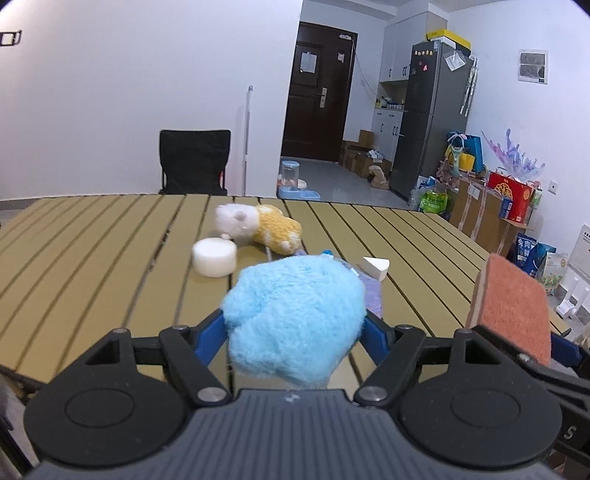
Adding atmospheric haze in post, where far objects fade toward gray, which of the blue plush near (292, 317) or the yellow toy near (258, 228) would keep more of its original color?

The blue plush.

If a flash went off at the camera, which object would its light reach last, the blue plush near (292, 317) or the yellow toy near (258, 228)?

The yellow toy.

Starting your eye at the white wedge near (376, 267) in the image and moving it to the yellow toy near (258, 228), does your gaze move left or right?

Left.

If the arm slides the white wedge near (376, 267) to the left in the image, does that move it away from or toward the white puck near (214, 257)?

Toward.

